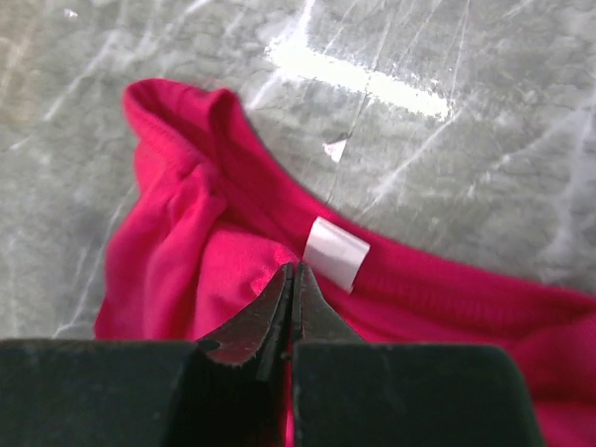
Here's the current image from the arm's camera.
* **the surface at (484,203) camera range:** 14.6 cm.
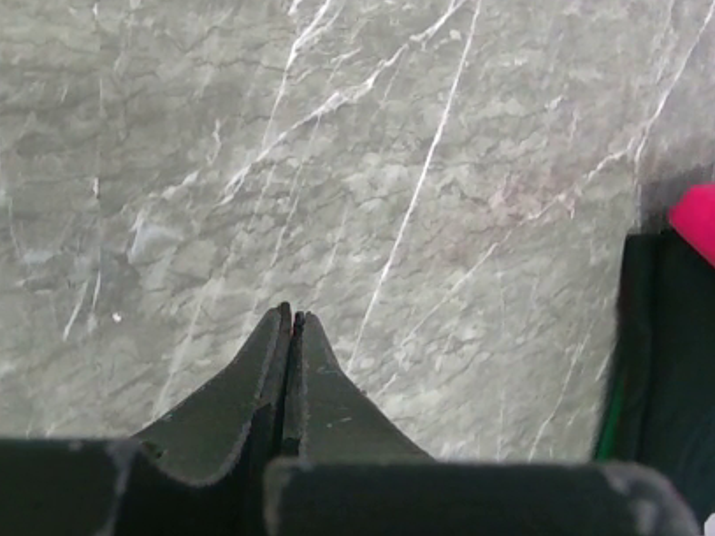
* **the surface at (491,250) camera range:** 43.8 cm.
